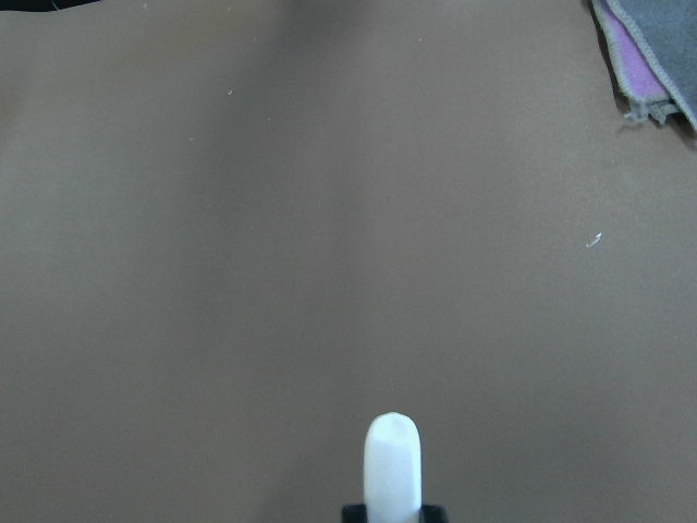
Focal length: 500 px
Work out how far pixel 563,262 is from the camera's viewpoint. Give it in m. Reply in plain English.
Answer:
I'd say 0.269 m.
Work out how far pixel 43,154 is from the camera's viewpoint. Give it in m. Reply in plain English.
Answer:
I'd say 0.391 m.
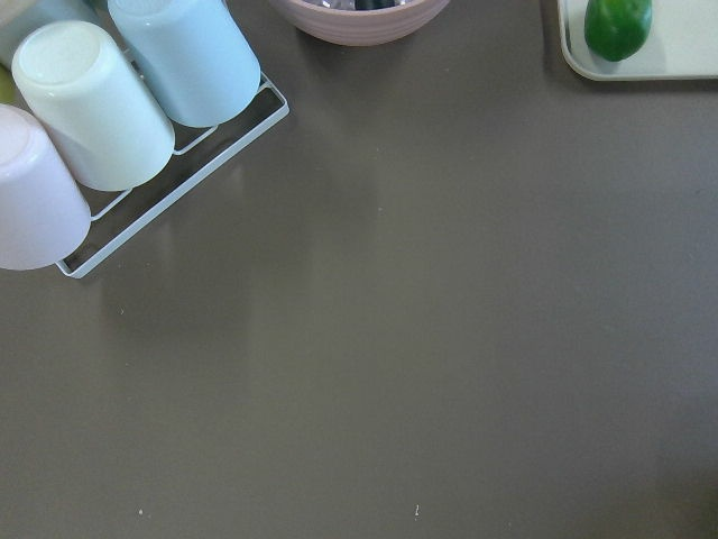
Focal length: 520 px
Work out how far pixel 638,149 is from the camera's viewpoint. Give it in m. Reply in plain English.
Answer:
I'd say 0.436 m.
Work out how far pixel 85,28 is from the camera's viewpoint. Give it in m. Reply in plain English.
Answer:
I'd say 0.289 m.
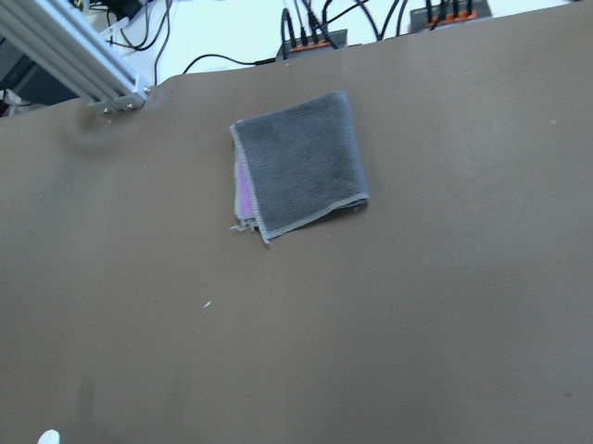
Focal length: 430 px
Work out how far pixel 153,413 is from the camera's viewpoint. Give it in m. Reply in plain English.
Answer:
I'd say 0.389 m.
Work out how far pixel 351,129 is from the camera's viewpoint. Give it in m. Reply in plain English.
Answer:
I'd say 0.415 m.
